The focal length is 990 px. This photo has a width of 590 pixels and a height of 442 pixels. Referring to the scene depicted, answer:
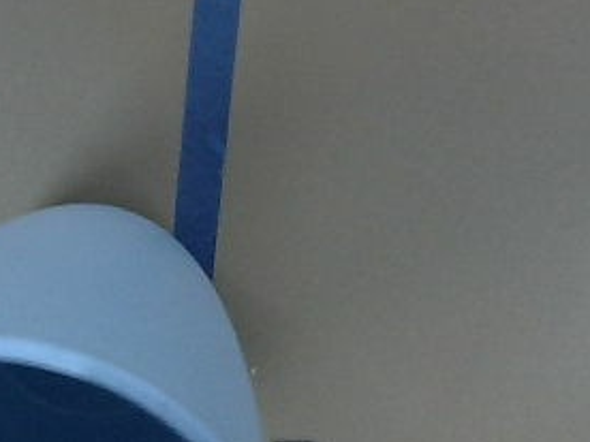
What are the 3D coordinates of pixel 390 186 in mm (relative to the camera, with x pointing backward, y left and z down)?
(-222, -21, -8)

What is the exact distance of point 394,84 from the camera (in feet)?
0.705

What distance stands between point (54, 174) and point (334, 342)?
0.074 meters

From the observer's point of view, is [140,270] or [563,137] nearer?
[140,270]

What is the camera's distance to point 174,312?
16.2 centimetres

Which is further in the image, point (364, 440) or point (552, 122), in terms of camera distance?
point (364, 440)

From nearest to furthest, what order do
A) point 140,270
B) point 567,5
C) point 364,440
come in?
point 140,270
point 567,5
point 364,440

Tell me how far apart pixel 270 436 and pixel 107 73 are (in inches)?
3.68

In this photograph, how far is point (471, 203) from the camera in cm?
22.4

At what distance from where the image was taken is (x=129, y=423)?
0.228 m

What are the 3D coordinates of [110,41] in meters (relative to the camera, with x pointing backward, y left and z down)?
(-0.208, 0.039, -0.038)

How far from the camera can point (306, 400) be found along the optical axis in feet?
0.775

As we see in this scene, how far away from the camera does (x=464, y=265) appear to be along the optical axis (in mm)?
229

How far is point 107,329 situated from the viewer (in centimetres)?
13.5

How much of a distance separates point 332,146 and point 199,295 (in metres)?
0.049

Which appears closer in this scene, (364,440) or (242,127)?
(242,127)

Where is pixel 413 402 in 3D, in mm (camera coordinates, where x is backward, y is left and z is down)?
(-238, -27, 42)

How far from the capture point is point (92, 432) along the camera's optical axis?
22.3cm

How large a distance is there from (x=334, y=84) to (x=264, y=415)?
0.080 m

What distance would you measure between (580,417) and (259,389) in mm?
74

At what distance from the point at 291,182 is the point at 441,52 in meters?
0.042

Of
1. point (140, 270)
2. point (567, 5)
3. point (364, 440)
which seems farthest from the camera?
point (364, 440)

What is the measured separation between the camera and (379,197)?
222mm
